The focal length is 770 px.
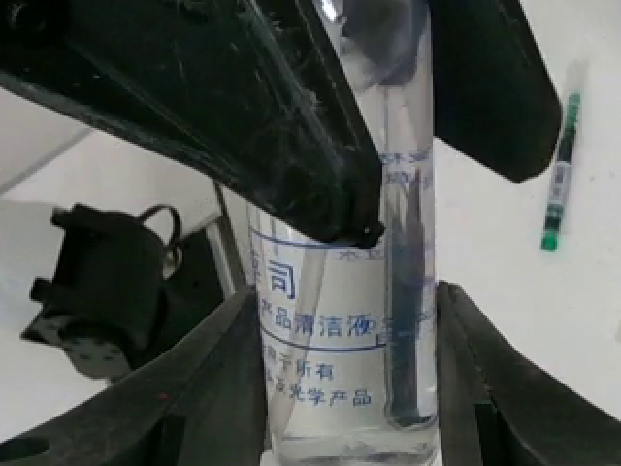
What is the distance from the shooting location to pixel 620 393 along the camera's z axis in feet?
1.291

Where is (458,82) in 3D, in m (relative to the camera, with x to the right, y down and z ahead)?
(0.025, -0.025, 0.128)

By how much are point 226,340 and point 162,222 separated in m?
0.543

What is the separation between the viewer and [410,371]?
129 millimetres

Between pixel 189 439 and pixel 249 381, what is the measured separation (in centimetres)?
3.5

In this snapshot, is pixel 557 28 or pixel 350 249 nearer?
pixel 350 249

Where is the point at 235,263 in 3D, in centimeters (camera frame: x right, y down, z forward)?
(-5.5, 2.2, 58.7)

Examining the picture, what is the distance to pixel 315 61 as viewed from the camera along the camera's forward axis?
0.096 meters

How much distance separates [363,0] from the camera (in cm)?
10.8

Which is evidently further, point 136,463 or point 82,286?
point 82,286

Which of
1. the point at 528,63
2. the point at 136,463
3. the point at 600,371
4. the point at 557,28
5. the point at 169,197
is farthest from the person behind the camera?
the point at 169,197

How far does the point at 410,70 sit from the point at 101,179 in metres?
0.643

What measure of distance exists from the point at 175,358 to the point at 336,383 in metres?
0.031

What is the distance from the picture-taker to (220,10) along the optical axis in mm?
95

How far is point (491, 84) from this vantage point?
0.123 metres

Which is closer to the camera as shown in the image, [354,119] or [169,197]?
[354,119]

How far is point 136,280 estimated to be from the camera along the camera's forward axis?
0.467 metres

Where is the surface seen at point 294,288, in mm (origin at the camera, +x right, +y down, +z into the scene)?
(-2, 9, 123)

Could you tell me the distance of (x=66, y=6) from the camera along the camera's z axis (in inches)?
4.58

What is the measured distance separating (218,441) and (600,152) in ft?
1.374

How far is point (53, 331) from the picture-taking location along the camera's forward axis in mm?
448

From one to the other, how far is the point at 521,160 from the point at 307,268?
39 mm

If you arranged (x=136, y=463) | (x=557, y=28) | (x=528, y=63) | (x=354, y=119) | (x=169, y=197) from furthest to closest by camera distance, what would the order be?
(x=169, y=197)
(x=557, y=28)
(x=528, y=63)
(x=354, y=119)
(x=136, y=463)
